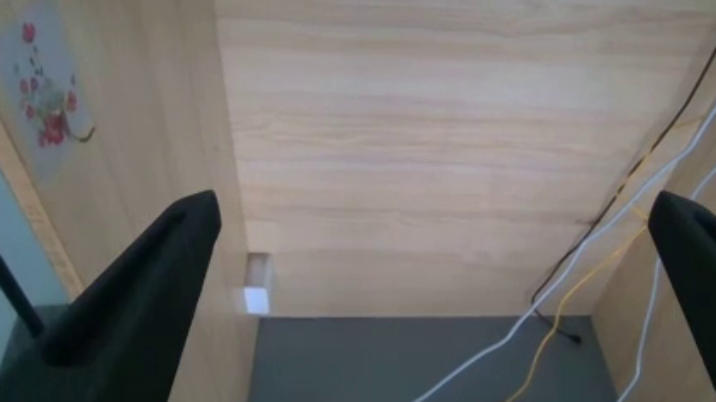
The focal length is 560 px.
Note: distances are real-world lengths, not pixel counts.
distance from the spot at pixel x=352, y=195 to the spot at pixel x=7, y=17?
67.5 centimeters
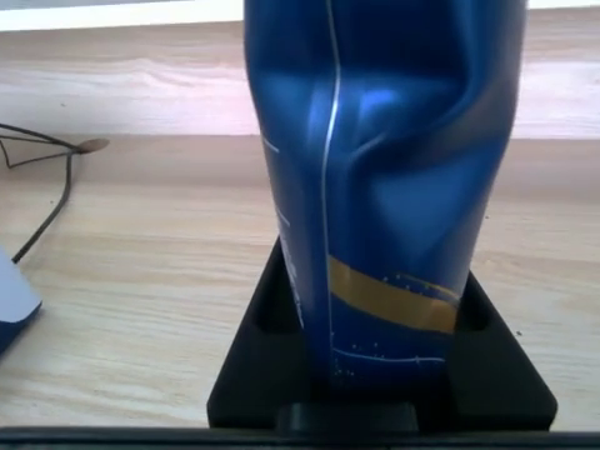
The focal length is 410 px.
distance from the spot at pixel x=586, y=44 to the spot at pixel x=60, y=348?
51.6 centimeters
